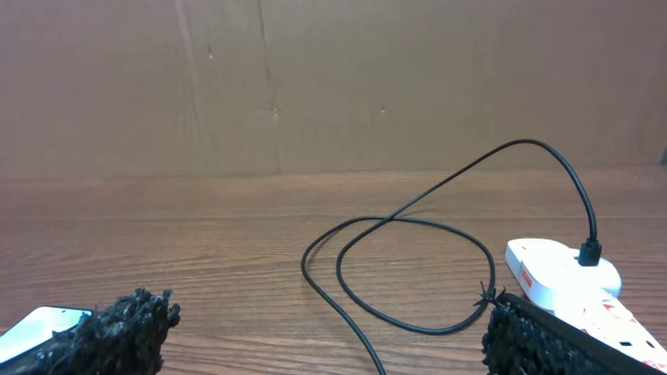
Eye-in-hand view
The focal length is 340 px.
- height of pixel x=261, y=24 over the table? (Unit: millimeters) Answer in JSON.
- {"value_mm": 262}
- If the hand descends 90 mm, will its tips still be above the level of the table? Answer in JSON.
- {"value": true}
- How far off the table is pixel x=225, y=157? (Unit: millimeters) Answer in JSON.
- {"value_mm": 36}
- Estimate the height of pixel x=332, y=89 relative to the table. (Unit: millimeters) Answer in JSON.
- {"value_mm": 152}
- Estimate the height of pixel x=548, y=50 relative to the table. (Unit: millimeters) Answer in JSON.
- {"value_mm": 195}
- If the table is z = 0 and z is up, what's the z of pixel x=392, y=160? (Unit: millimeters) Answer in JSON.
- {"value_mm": 21}
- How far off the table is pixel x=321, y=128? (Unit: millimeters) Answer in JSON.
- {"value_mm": 84}
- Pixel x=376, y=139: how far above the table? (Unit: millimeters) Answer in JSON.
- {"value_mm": 61}
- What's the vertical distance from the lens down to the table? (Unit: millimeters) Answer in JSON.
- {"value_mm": 258}
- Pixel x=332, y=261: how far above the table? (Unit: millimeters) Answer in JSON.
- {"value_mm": 0}
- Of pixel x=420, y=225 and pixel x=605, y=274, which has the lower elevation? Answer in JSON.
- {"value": "pixel x=420, y=225"}
